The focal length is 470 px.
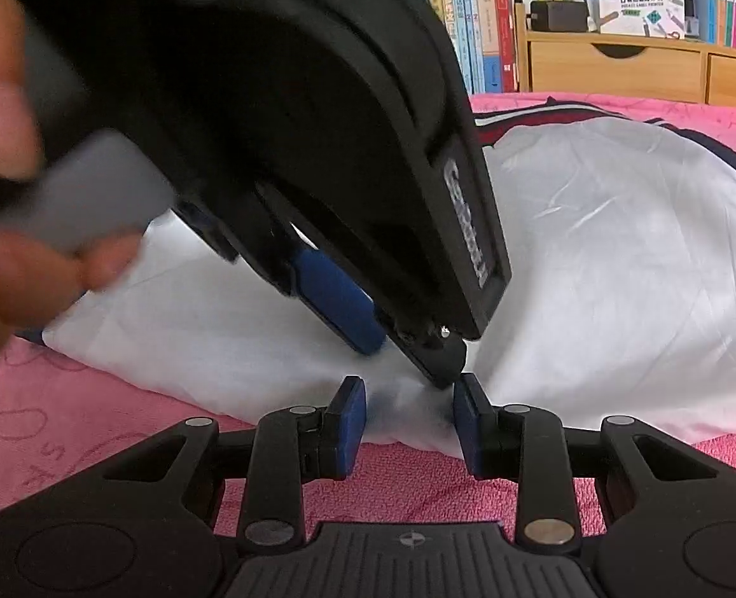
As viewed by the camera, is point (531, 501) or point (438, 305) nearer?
point (531, 501)

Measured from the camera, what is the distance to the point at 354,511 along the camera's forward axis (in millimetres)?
144

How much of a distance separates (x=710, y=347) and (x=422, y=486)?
0.127 metres

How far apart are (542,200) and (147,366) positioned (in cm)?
19.8

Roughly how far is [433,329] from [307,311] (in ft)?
0.304

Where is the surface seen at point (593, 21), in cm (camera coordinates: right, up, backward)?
(27.4, 34.6, -46.9)

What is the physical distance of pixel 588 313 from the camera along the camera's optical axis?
18.1cm

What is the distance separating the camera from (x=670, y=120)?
0.419 m

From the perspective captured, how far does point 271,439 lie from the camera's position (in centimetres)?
8.5

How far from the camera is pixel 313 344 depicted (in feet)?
0.608

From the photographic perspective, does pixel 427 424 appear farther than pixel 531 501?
Yes

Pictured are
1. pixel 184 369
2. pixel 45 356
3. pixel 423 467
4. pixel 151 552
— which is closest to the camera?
pixel 151 552

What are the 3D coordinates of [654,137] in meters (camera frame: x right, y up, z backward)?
(0.172, 0.098, -0.239)

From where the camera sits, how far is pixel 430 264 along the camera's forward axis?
92 millimetres

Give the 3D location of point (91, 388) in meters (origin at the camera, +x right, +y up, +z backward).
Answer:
(-0.140, -0.046, -0.209)

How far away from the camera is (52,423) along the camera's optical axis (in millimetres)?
192

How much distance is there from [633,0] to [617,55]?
0.077 m

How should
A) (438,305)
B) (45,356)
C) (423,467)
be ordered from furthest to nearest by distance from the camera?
(45,356) > (423,467) > (438,305)

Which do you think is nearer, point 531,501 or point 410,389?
point 531,501

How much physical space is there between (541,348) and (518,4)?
0.489 metres

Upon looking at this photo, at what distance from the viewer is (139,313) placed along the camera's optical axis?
8.74 inches

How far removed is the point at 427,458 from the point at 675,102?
554mm

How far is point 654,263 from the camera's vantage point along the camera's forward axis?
0.188 meters
